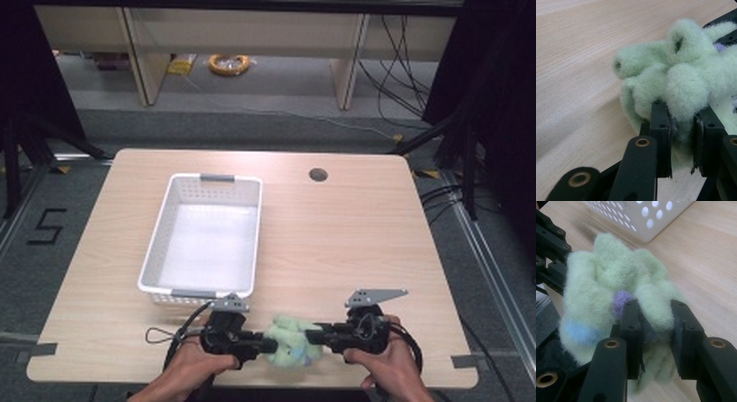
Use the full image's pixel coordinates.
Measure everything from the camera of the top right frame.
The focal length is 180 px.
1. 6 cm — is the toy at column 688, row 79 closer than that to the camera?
no
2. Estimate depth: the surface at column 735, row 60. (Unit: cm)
8.5 cm
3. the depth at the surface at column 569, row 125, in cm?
12.8 cm
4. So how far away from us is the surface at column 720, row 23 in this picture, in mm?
128 mm
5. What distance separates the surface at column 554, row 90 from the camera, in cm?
13.5 cm
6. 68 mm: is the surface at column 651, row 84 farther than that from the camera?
yes
